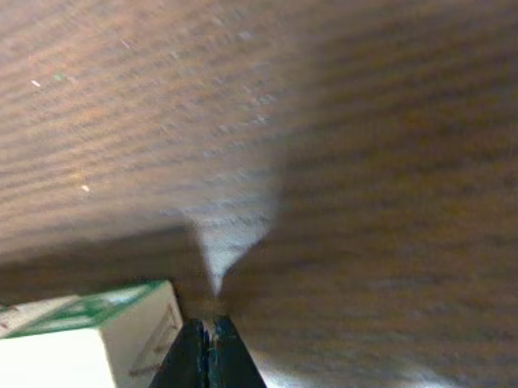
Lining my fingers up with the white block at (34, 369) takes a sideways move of 3 centimetres to the left.
